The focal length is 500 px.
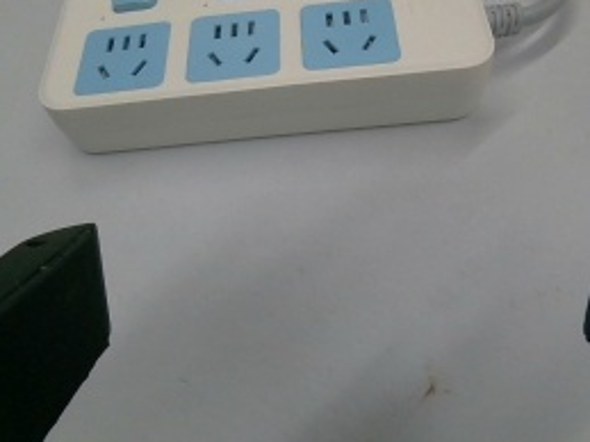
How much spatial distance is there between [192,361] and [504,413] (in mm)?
97

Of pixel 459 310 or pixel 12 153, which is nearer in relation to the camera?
pixel 459 310

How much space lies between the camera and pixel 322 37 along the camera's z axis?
0.589 feet

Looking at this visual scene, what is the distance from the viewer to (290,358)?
6.14 inches

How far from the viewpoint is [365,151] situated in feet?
0.622

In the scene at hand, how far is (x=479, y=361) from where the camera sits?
0.148 meters

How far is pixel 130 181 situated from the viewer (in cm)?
19.7

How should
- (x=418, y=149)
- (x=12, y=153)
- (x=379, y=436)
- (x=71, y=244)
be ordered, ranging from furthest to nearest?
(x=12, y=153) → (x=418, y=149) → (x=379, y=436) → (x=71, y=244)

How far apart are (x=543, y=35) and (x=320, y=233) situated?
13.0cm

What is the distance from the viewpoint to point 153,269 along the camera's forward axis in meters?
0.177

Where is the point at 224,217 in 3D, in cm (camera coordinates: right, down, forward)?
(-2.6, -0.1, 18.4)

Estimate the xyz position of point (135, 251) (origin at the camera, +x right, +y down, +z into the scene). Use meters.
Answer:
(-0.058, 0.011, 0.181)

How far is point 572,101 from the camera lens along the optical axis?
189 mm

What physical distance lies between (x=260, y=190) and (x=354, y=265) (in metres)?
0.046

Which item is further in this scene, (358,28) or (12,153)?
(12,153)

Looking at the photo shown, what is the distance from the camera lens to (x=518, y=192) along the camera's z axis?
6.82 inches

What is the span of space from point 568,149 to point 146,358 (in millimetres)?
166

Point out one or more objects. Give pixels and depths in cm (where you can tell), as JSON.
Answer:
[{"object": "power strip", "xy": [272, 58], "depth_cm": 17.7}, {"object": "cable", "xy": [538, 17]}]
